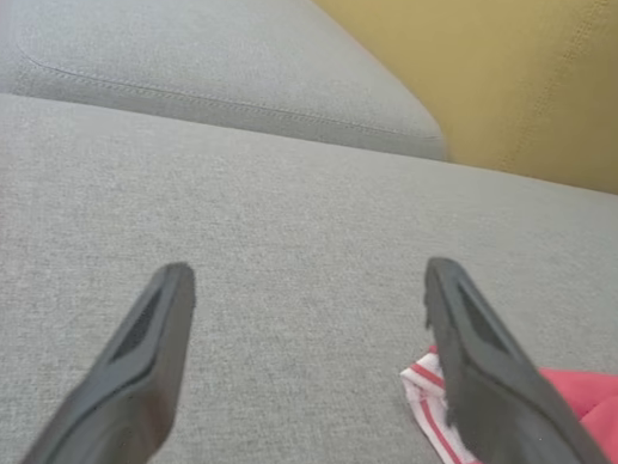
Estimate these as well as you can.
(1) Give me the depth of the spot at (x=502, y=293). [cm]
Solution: About 35.1 cm
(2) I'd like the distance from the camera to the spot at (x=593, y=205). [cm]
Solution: About 58.2 cm
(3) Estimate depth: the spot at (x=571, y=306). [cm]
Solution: About 36.8 cm
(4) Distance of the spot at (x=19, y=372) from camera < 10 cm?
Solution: No
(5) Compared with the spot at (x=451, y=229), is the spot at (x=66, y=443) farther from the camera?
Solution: No
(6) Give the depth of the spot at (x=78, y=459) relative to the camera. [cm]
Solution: About 6.7 cm
